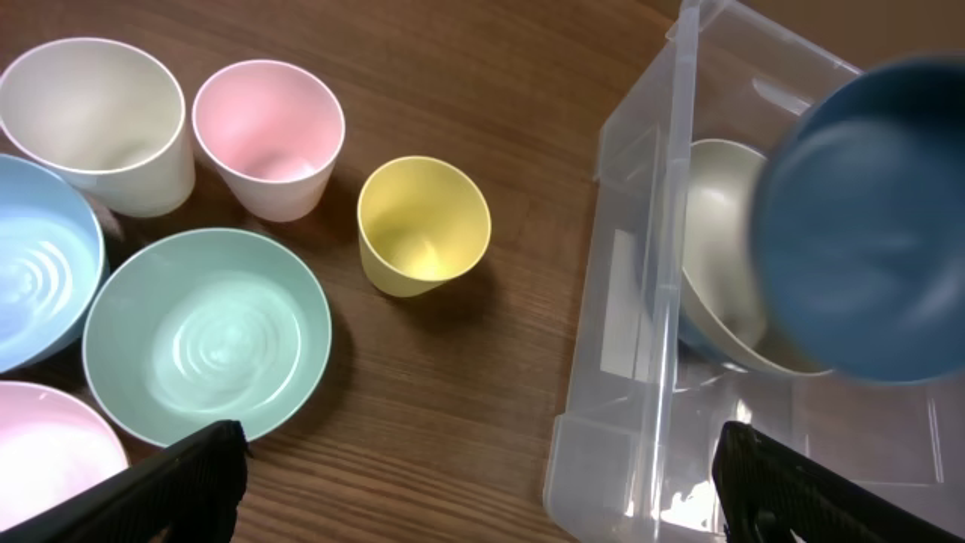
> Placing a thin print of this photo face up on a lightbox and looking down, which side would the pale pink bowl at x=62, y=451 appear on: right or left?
left
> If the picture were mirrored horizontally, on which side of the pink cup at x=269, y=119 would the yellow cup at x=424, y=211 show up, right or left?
left
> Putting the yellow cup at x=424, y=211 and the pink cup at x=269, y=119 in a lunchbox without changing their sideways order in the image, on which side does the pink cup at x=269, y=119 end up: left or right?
left
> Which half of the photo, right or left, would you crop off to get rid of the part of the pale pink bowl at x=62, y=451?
left
